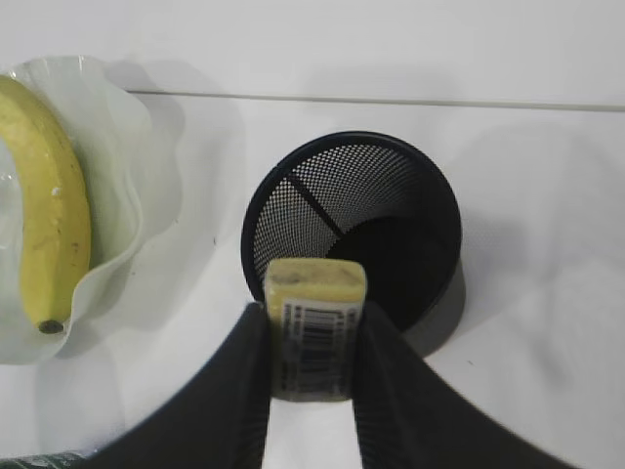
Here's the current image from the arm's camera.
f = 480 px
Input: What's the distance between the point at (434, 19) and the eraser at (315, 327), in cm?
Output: Estimated: 27 centimetres.
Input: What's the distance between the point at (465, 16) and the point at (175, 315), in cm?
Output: Estimated: 26 centimetres.
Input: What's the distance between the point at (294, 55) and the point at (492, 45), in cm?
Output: Estimated: 13 centimetres.
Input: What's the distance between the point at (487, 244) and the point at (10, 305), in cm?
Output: Estimated: 32 centimetres.
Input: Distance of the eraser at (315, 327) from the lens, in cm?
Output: 10 centimetres, roughly.
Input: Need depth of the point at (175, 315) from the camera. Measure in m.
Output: Roughly 0.30 metres.
